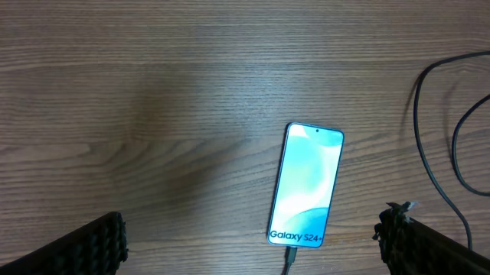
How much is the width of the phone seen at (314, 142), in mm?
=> It measures about 74 millimeters.
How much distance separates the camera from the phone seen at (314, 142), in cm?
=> Looks like 31.0 centimeters.
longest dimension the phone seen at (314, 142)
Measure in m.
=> I'd say 0.158 meters.
